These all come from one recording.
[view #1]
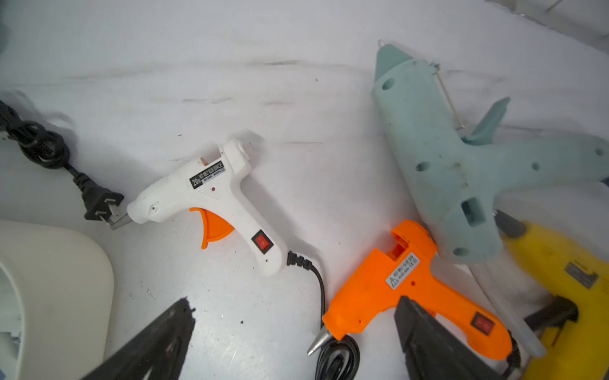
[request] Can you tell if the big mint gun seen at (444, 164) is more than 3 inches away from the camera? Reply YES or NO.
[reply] YES
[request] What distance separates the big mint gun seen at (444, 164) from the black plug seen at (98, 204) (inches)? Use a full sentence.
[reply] Measured in 3D, the distance from the big mint gun seen at (444, 164) to the black plug seen at (98, 204) is 11 inches.
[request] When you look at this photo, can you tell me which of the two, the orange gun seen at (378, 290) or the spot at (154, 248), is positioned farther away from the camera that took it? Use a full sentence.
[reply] Of the two, the orange gun seen at (378, 290) and the spot at (154, 248), the farther is the spot at (154, 248).
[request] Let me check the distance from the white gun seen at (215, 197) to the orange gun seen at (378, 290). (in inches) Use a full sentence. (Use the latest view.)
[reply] The distance separating the white gun seen at (215, 197) and the orange gun seen at (378, 290) is roughly 5 inches.
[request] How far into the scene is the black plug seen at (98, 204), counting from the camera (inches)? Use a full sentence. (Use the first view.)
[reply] The picture puts the black plug seen at (98, 204) at a depth of 7 inches.
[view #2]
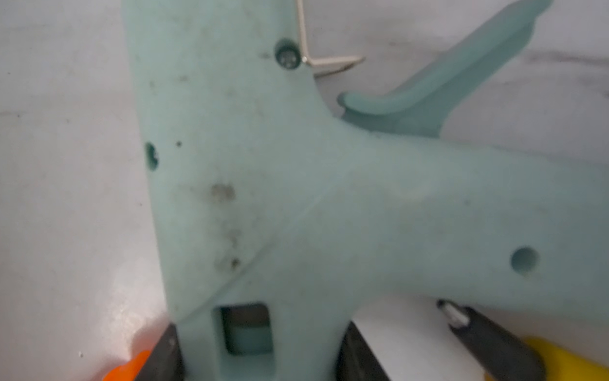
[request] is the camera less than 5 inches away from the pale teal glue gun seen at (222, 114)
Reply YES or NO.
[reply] YES
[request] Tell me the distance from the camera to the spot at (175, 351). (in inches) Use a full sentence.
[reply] The distance between the lens and the spot at (175, 351) is 3 inches.
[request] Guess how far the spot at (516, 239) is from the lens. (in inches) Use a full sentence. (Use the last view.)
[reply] The distance between the lens and the spot at (516, 239) is 3 inches.
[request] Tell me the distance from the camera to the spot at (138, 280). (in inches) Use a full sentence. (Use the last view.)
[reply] The spot at (138, 280) has a depth from the camera of 4 inches.
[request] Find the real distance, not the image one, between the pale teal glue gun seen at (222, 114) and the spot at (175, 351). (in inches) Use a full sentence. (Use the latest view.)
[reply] The spot at (175, 351) lies at a distance from the pale teal glue gun seen at (222, 114) of about 2 inches.
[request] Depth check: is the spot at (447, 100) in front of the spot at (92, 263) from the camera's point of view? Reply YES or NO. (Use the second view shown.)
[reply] YES
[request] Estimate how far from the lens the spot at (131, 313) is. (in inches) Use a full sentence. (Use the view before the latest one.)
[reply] From the lens, the spot at (131, 313) is about 7 inches away.
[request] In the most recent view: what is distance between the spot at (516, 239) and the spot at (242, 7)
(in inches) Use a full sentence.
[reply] The distance from the spot at (516, 239) to the spot at (242, 7) is 3 inches.
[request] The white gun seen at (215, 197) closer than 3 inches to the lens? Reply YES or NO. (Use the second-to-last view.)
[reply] NO
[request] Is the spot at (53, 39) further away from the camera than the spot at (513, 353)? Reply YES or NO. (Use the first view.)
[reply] YES
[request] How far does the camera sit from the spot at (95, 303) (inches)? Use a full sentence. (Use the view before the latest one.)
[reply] In camera coordinates, the spot at (95, 303) has a depth of 7 inches.
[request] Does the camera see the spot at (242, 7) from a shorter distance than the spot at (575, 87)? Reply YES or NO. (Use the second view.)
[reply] YES
